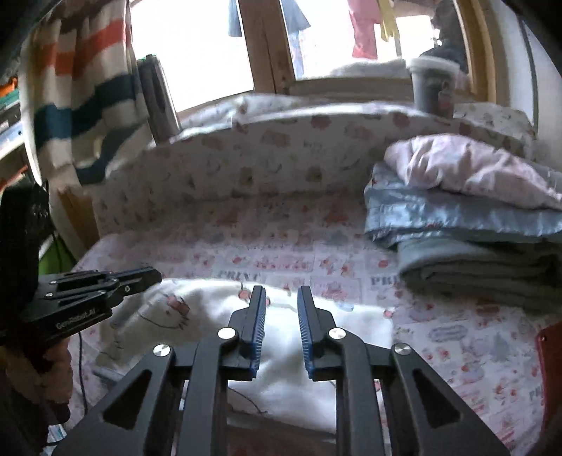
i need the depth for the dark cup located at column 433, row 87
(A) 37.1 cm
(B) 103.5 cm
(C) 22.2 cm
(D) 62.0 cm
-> C
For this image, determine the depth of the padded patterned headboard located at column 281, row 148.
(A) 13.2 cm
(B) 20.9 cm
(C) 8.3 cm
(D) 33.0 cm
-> D
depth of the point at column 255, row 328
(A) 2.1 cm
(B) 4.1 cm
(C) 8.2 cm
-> C
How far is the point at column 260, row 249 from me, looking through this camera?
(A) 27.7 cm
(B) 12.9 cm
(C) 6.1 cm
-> A
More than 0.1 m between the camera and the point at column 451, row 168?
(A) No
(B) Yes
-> B
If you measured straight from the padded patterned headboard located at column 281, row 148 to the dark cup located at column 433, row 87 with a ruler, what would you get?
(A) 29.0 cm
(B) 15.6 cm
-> A
